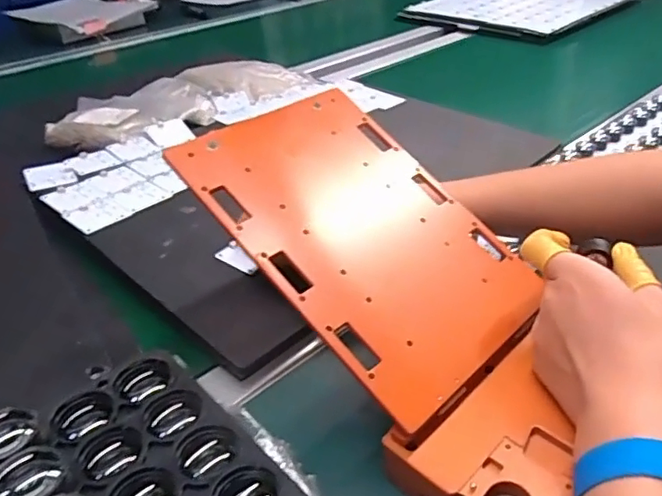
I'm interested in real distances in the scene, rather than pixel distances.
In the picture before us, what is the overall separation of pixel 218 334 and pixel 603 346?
266 millimetres

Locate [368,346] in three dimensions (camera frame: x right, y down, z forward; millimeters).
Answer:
(22, 57, 323)

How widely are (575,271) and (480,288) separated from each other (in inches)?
2.96

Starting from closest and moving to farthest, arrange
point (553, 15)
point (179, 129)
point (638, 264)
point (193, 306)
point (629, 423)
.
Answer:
point (629, 423), point (638, 264), point (193, 306), point (179, 129), point (553, 15)

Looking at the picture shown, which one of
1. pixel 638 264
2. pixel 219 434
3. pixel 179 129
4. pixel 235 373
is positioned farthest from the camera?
pixel 179 129

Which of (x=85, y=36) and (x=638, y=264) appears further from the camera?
(x=85, y=36)

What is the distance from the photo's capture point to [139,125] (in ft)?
2.294

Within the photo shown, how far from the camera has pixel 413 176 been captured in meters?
0.417

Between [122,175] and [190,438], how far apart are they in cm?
47.1

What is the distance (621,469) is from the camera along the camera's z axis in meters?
0.241

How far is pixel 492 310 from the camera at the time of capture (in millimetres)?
361

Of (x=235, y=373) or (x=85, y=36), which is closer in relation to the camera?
(x=235, y=373)

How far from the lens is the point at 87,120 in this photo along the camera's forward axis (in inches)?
28.49

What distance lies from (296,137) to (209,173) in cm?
7.4

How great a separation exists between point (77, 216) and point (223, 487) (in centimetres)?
43.5

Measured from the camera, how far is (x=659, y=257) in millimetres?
426

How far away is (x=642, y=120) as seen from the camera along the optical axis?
693mm

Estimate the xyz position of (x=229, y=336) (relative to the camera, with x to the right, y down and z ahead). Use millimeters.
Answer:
(-74, 66, 420)

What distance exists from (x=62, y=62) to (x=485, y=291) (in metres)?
1.102

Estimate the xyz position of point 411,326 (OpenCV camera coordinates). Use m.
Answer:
(0.049, 0.048, 0.337)

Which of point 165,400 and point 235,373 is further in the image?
point 235,373

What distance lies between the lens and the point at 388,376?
0.315 metres

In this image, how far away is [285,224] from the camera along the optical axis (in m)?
0.358
